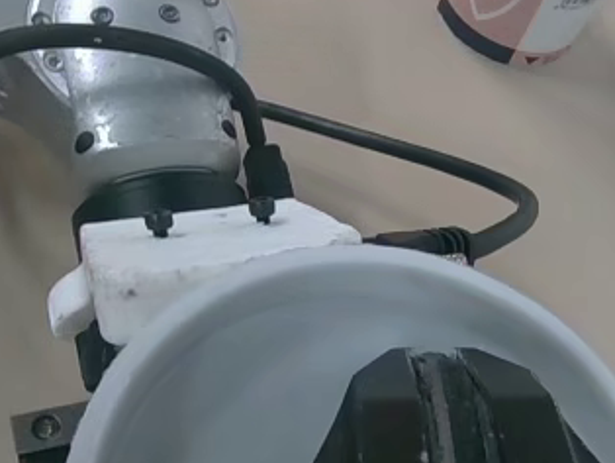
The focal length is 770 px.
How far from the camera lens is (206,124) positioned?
0.20 meters

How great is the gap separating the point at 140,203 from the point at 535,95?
7.57 inches

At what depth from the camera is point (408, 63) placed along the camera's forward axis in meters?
0.31

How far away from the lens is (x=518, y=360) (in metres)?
0.10

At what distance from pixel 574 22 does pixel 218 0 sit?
0.16 meters

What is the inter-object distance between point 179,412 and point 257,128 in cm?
13.3

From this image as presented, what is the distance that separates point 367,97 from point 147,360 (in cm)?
23.0

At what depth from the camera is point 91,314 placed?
0.17 meters

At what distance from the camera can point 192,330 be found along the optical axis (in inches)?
3.49

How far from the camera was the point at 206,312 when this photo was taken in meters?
0.09

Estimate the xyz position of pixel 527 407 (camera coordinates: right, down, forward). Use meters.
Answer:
(0.022, 0.018, 0.074)

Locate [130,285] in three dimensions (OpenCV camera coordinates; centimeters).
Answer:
(-3.0, 0.9, 13.3)

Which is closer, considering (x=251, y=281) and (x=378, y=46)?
(x=251, y=281)

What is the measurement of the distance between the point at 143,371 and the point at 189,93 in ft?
0.42

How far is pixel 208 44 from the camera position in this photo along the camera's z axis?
212mm

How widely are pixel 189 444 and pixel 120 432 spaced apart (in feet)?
0.04

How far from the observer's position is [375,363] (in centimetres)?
8.9

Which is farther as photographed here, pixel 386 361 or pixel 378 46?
pixel 378 46

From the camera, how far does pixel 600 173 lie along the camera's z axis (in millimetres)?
299

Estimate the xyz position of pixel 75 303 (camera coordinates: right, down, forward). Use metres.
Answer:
(-0.051, 0.016, 0.173)
